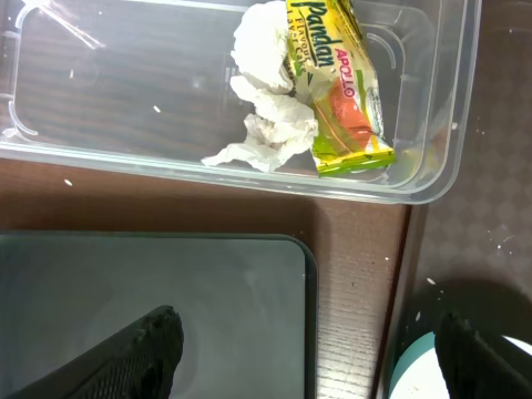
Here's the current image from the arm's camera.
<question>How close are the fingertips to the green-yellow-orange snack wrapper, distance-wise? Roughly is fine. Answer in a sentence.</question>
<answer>Right now, the green-yellow-orange snack wrapper is 184 millimetres from the gripper tips.</answer>
